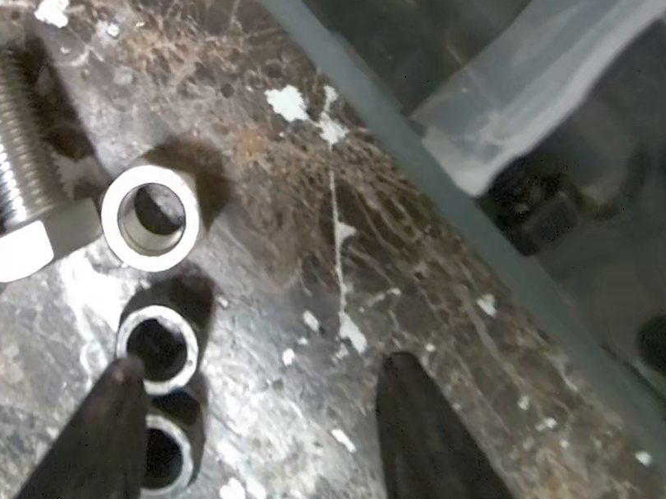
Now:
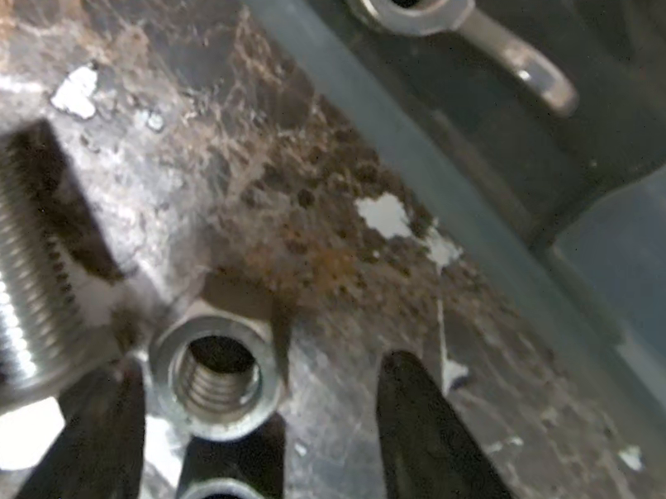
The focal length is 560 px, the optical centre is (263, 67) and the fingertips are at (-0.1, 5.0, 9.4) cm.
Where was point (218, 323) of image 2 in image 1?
[154, 173]
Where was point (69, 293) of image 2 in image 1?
[50, 156]
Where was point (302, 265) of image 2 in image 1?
[225, 144]
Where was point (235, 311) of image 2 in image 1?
[168, 167]
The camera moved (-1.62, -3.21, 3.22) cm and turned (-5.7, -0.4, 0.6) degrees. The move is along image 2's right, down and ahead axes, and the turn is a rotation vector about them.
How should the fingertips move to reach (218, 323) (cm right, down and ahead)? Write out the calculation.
Match in image 1: (154, 173)
Lens distortion: small
With the camera's turn undone = (154, 173) rotated by (5.7, 0.4, -0.6) degrees = (160, 117)
Shift in y = 117 − 323 = -206 px
Pixels from centre = 117 − 67 = 50 px
Depth = (focal length × move down − pixels from centre × move ahead) / shift = (560 × (-3.21) − 50 × 3.22) / (-206) = (-1797.6 − 161) / (-206) = -1958.6 / (-206) = 9.5 cm
Right of the camera ≈ -0.8 cm
Down from the camera ≈ 4.1 cm
From the fingertips = (right, down, depth) − fingertips = (-0.8, 4.1, 9.5) − (-0.1, 5.0, 9.4) = (-0.7, -0.9, 0.1) cm
Is that point where the fingertips would close? maybe
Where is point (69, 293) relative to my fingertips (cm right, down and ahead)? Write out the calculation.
Match in image 1: (50, 156)
Lens distortion: small
With the camera's turn undone = (50, 156) rotated by (5.7, 0.4, -0.6) degrees = (57, 102)
Shift in y = 102 − 293 = -191 px
Pixels from centre = 102 − 67 = 35 px
Depth = (focal length × move down − pixels from centre × move ahead) / shift = (560 × (-3.21) − 35 × 3.22) / (-191) = (-1797.6 − 112.7) / (-191) = -1910.3 / (-191) = 10.0 cm
Right of the camera ≈ -3.5 cm
Down from the camera ≈ 3.8 cm
From the fingertips = (right, down, depth) − fingertips = (-3.5, 3.8, 10.0) − (-0.1, 5.0, 9.4) = (-3.4, -1.2, 0.6) cm
Is that point where the fingertips would close? maybe
